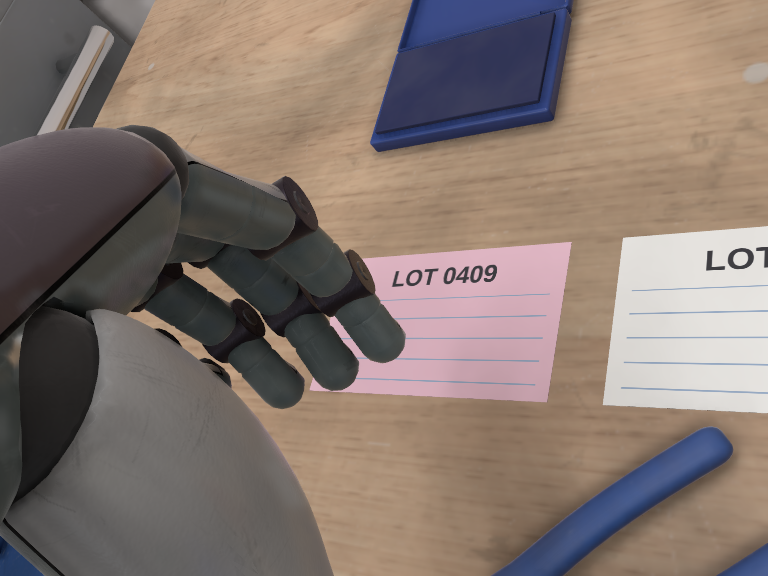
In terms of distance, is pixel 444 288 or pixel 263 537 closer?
pixel 263 537

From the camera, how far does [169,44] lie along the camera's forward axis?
0.661 metres

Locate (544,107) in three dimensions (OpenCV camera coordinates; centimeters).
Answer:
(8.0, -9.0, 36.5)

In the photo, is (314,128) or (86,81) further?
(86,81)

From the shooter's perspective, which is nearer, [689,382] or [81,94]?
[689,382]

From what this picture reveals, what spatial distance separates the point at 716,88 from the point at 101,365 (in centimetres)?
32.1

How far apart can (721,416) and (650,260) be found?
72 mm

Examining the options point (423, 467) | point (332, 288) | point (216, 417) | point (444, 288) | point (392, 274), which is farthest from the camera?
point (392, 274)

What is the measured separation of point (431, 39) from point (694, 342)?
10.18 inches

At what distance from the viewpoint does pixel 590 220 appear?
1.085 ft

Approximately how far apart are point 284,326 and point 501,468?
129 millimetres

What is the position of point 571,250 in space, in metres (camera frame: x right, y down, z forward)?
(0.084, -0.017, 0.329)

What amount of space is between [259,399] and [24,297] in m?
0.316

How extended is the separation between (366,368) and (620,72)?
0.631 feet

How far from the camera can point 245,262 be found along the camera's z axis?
198 mm

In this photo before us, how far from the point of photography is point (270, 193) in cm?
16.9

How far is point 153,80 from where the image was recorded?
64.3cm

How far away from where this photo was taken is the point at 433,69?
0.421 meters

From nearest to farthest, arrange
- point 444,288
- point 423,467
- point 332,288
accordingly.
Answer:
1. point 332,288
2. point 423,467
3. point 444,288

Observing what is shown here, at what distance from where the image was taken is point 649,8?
37.3cm

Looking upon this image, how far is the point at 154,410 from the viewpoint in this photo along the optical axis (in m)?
0.081

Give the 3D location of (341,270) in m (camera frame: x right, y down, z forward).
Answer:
(-0.011, -0.005, 0.194)

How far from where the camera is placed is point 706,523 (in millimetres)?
248
